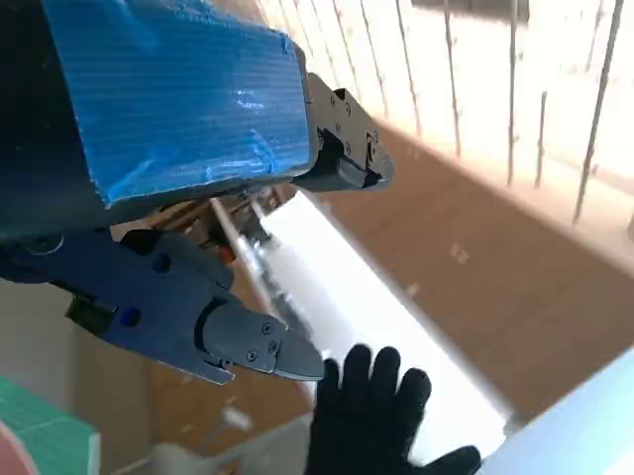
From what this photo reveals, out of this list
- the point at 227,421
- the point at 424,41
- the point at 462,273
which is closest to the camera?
the point at 227,421

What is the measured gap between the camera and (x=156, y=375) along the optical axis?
85.48 inches

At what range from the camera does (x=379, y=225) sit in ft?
8.051

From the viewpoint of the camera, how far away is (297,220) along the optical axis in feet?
10.640

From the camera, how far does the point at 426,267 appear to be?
2.111 m

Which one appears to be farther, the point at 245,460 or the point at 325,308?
the point at 325,308

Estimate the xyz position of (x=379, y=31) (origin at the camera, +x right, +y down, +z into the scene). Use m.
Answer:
(0.572, -1.869, 3.450)

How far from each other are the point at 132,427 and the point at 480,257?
1.914m

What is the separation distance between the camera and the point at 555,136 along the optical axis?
2511mm

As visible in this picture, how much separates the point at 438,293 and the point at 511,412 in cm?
63.7

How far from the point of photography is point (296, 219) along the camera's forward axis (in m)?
3.259

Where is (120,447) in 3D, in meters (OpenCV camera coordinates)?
(-0.837, 0.891, 1.645)

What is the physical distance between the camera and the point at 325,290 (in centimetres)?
262.7

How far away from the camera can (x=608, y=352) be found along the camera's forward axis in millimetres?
1531

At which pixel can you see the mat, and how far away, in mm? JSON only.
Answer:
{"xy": [40, 435], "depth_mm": 437}

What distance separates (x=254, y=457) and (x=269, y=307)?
988 mm

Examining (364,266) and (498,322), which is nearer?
(498,322)

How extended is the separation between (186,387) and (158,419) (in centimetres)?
19.8
